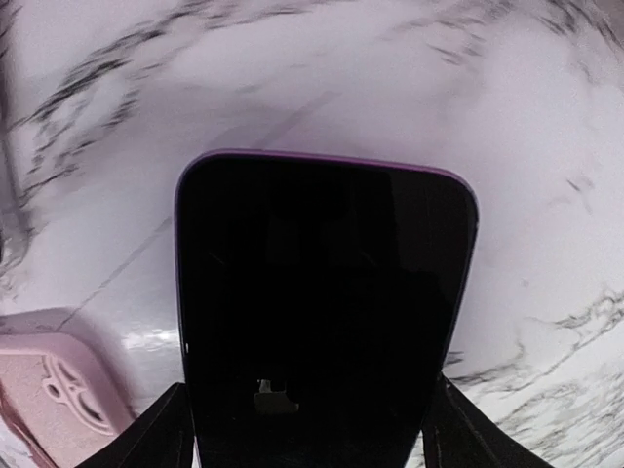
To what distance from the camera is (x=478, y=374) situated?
0.319 ft

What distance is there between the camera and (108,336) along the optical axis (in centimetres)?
9.0

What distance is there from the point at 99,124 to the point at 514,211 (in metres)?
0.115

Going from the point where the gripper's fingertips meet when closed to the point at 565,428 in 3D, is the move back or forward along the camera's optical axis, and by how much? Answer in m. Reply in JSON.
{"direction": "forward", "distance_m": 0.019}

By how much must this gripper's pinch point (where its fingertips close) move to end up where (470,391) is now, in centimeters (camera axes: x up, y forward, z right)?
(-0.5, 0.6, 5.8)

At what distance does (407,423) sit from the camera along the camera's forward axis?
0.091 meters

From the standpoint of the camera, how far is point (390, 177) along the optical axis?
0.075 metres

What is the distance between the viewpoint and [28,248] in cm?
8.2

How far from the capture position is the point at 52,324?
3.52 inches

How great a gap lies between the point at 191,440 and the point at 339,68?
114 millimetres

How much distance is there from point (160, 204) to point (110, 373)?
0.065 meters

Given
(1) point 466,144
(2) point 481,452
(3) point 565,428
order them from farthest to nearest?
(3) point 565,428 → (1) point 466,144 → (2) point 481,452

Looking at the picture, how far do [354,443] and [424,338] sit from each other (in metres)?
0.043

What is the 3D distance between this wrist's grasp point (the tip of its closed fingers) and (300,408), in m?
0.005

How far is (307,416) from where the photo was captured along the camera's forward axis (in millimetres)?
90

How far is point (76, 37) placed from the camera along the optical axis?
0.066m

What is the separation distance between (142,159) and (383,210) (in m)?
0.060

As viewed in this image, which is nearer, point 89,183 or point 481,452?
point 481,452

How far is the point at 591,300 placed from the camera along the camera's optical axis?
92 millimetres

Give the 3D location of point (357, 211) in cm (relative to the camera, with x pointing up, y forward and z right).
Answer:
(0.5, 7.6, 1.2)

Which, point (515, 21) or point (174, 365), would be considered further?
point (174, 365)

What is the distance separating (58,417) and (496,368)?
0.581ft

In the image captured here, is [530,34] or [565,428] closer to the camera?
[530,34]

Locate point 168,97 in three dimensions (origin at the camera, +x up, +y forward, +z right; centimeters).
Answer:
(3.2, 7.2, -3.3)

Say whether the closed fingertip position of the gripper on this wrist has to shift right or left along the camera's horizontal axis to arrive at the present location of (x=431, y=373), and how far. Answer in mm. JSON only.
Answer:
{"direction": "right", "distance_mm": 36}

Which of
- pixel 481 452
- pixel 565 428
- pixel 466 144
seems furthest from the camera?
pixel 565 428

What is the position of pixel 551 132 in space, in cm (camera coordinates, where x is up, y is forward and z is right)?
(2.9, 7.6, 7.1)
